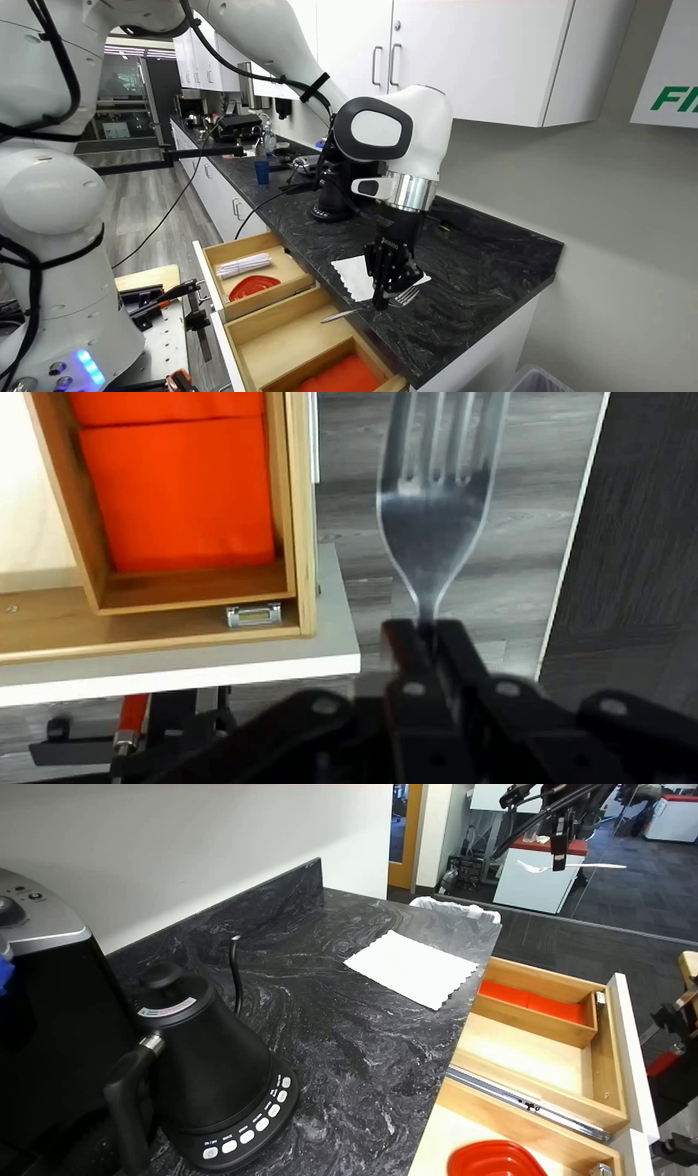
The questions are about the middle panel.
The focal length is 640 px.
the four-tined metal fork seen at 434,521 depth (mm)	168
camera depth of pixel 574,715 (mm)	127
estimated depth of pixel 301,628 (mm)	486
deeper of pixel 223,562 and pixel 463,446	pixel 223,562
